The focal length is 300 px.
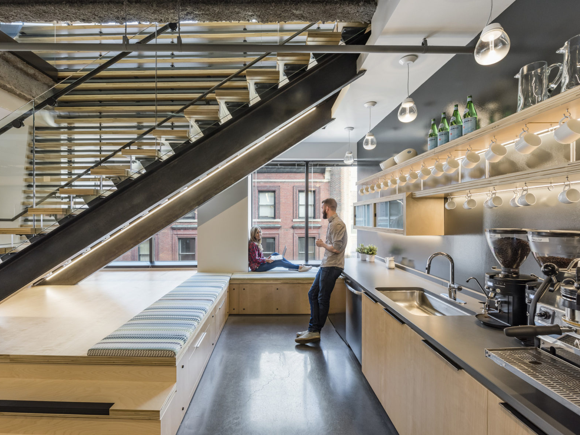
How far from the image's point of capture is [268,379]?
9.30 feet

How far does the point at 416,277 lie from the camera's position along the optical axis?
3247 millimetres

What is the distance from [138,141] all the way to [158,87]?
2.74 feet

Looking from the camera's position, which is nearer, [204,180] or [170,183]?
[170,183]

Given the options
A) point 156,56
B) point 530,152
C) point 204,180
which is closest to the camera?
point 530,152

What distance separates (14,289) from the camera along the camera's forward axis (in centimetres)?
284

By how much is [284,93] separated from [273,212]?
3.08 metres

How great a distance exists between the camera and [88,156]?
9.14 feet

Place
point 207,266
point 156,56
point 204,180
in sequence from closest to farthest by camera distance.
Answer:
point 156,56
point 204,180
point 207,266

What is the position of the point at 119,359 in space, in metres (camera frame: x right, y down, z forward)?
(-1.22, 1.01, 2.11)

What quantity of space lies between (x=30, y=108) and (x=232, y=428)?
3295mm

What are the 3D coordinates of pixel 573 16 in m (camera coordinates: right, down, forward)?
(1.46, -1.04, 1.59)

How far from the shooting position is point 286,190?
5.84m

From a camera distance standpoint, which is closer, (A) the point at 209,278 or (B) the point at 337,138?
(A) the point at 209,278

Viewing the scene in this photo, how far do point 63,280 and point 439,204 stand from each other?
5.28m

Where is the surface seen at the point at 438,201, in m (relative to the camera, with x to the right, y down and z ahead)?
(1.41, -0.16, 2.91)

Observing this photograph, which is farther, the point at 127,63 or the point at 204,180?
the point at 204,180

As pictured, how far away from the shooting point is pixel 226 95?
9.51 ft

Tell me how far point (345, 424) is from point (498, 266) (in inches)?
62.7

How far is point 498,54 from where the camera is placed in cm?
137

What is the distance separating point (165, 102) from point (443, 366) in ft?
10.1

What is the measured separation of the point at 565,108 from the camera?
1369 mm

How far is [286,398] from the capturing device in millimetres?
2549
